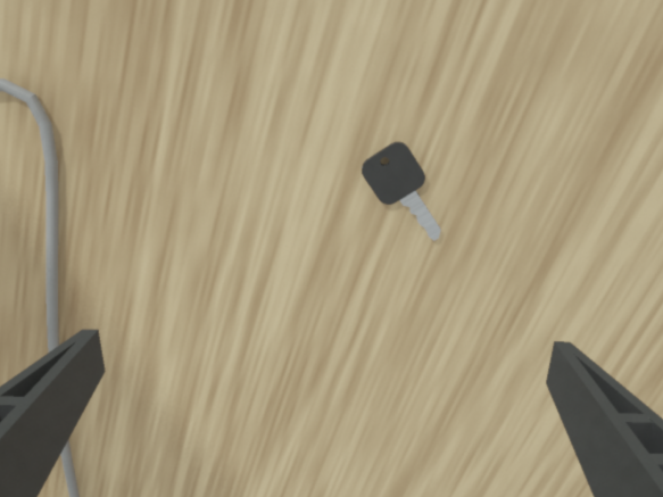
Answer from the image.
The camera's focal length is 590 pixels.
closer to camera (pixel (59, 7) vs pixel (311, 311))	pixel (59, 7)
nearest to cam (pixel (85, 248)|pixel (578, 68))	pixel (578, 68)
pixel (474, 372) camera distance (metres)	0.297
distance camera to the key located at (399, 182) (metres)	0.256
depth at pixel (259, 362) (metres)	0.302
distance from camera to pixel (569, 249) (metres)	0.268
